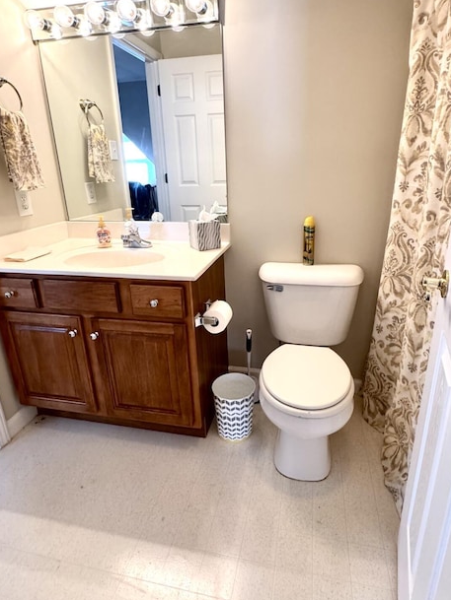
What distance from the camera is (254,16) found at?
1.42 metres

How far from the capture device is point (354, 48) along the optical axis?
4.47ft

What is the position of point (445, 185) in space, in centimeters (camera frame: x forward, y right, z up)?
(105, 70, 37)

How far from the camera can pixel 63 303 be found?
1.54m

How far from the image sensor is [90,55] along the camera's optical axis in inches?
66.1

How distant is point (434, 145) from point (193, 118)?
106cm

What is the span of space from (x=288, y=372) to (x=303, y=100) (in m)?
1.20

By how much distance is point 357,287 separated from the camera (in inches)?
62.6

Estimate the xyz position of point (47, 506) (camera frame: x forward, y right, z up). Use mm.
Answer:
(1478, -688, -797)

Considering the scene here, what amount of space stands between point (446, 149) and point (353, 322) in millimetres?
982

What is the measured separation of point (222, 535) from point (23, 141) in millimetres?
1787

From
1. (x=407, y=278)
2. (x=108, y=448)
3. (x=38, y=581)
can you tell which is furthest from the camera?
(x=108, y=448)

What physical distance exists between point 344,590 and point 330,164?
159cm

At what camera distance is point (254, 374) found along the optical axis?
6.83 ft

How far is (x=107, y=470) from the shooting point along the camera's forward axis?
162cm

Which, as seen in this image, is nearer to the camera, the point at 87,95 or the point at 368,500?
the point at 368,500

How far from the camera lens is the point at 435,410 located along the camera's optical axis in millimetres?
827

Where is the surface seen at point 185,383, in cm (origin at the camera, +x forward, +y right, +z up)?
(155, -17, -35)

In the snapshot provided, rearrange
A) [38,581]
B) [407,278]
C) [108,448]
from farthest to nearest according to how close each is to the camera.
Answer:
[108,448]
[407,278]
[38,581]

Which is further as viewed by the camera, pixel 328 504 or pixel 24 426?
pixel 24 426

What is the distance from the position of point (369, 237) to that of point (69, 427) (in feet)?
5.82

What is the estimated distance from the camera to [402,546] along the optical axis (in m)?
1.10

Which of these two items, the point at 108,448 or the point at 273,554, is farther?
the point at 108,448
